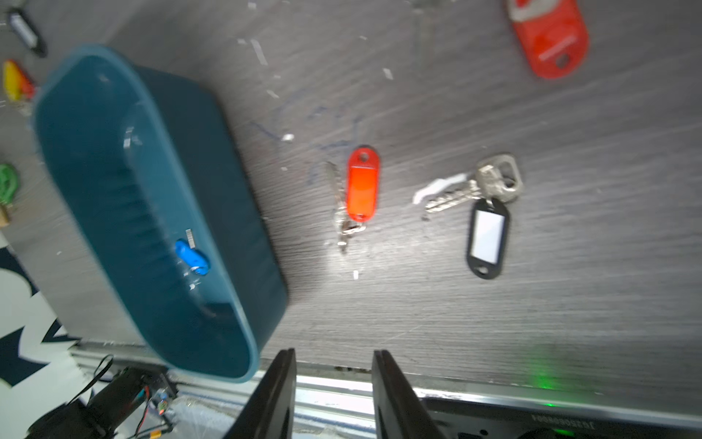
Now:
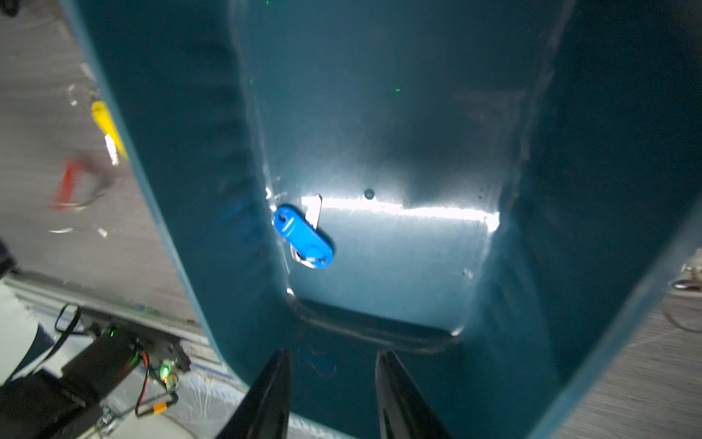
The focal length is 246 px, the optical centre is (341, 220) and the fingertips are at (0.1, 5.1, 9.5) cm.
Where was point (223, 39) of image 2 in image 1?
[123, 165]
